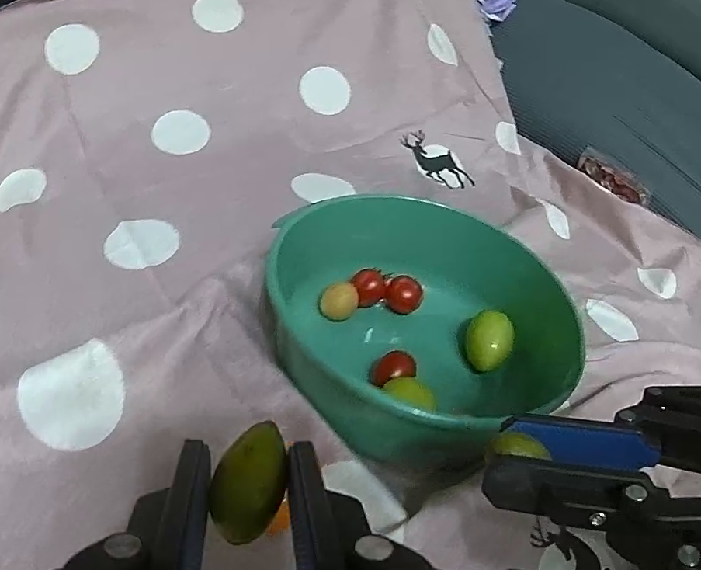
The spot at (126,218) or the spot at (538,419): which one is farther away from the camera? Use a full sentence. Between the spot at (126,218) and the spot at (538,419), the more distant from the lens is the spot at (126,218).
Find the depth of the spot at (125,59). I need it in cm. Use a full sentence. The photo places the spot at (125,59) at a depth of 49.5 cm.
Say which is nearer to the lens: the spot at (126,473) or the spot at (404,207). Use a full sentence. From the camera's viewpoint, the closer of the spot at (126,473) and the spot at (404,207) is the spot at (126,473).
Along the viewing direction, how far away is the spot at (608,148), in cm? Tell me briefly. The camera depth at the spot at (608,148) is 66.5 cm.
Checking: how far is the spot at (77,168) from my camera right now, in cm? Use a full sentence. The photo places the spot at (77,168) at a depth of 44.7 cm.
Measure the straight-line distance from the spot at (126,473) to the spot at (125,59). I need it in cm. Use a full sentence. The vector from the spot at (126,473) to the spot at (125,59) has a length of 49.4 cm.
How far apart, point to point, are the spot at (126,218) and the spot at (404,207), in cm? Use a full sentence. Measured point to point, the spot at (126,218) and the spot at (404,207) are 25.3 cm apart.
